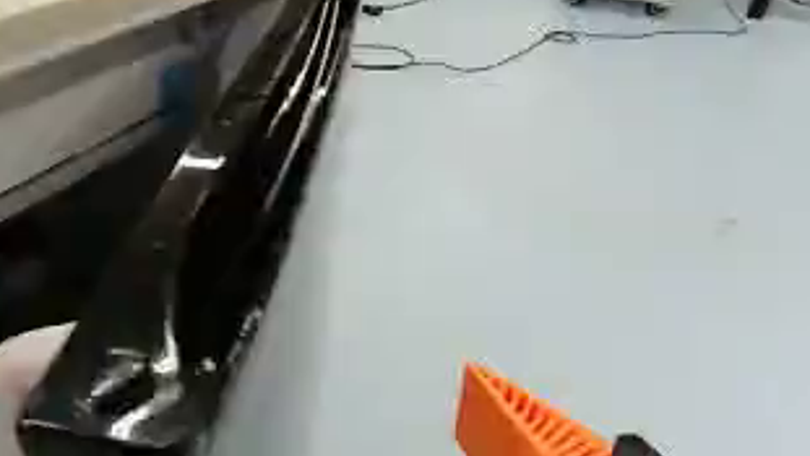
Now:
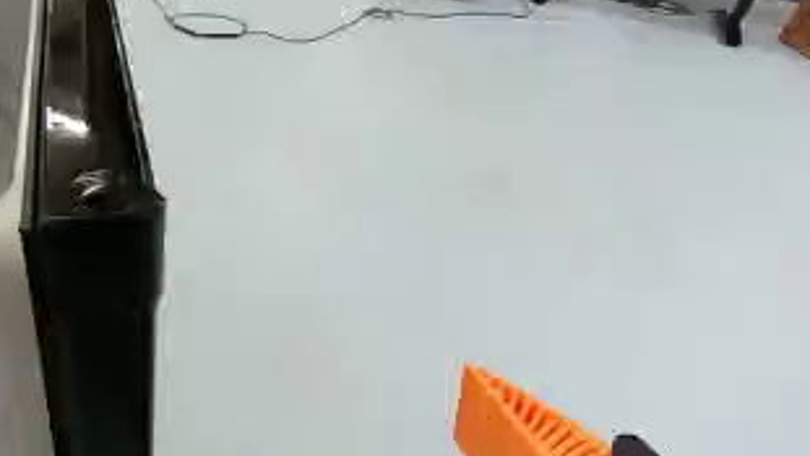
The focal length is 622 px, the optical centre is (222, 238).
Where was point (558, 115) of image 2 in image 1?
[797, 149]
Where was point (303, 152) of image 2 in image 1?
[489, 191]
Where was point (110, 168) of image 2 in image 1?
moved
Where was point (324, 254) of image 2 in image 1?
[524, 308]
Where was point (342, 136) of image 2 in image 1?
[532, 174]
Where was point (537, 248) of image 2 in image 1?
[791, 311]
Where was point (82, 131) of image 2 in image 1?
moved
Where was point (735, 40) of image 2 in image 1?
out of view
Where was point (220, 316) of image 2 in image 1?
[411, 374]
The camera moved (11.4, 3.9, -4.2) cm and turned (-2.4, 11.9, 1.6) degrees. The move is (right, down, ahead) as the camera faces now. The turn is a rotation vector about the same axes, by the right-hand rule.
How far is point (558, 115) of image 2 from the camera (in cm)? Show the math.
Match in image 1: (797, 149)
Lens distortion: too large to triangulate
Estimated depth ≈ 215.3 cm
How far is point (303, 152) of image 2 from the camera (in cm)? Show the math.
Match in image 1: (489, 191)
Lens distortion: small
With the camera's turn undone = (489, 191) rotated by (2.4, -11.9, -1.6) degrees = (346, 163)
Shift in x = 346 - 303 = 43 px
Pixels from centre = 346 - 222 = 124 px
Depth = (focal length × move right - pixels from centre × move ahead) / shift = (622 × 11.4 - 124 × (-4.2)) / 43 = (7090.8 - (-520.8)) / 43 = 7611.6 / 43 = 177.0 cm
